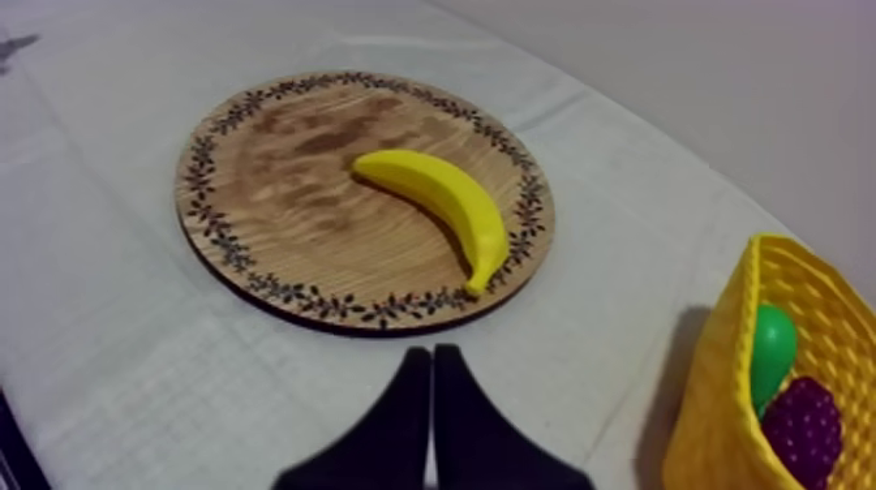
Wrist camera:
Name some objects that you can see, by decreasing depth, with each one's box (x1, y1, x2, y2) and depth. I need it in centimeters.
yellow banana: [352, 150, 508, 296]; 36.0 cm
round wooden board: [176, 72, 554, 335]; 35.2 cm
green plastic toy: [751, 305, 798, 418]; 31.5 cm
purple toy grapes: [761, 377, 842, 490]; 28.2 cm
yellow woven basket: [664, 236, 876, 490]; 22.2 cm

